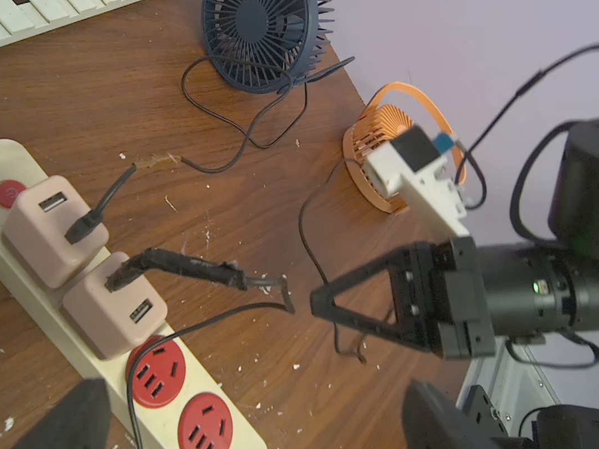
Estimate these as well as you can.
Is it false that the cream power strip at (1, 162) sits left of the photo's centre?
no
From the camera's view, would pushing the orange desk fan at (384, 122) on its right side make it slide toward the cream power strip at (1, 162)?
yes
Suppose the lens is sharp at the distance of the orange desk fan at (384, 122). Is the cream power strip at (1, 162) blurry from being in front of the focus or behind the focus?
in front of the focus
